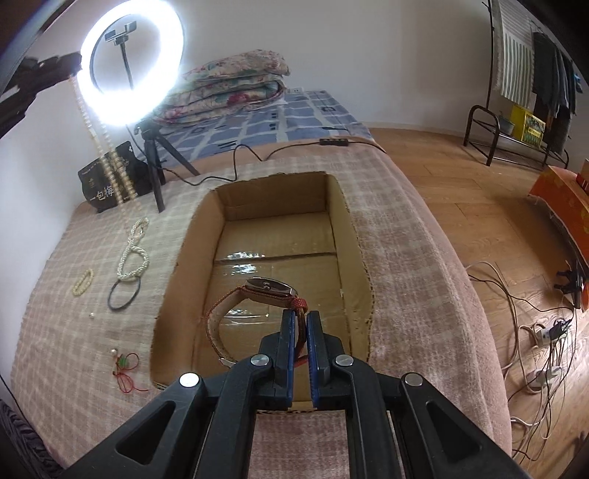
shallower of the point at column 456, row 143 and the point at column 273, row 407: the point at column 273, row 407
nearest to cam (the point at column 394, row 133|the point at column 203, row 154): the point at column 203, row 154
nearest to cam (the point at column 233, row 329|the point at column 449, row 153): the point at column 233, row 329
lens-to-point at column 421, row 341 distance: 0.187 metres
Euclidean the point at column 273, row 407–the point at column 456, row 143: 1.970 metres
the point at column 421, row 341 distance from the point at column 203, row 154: 0.710 metres
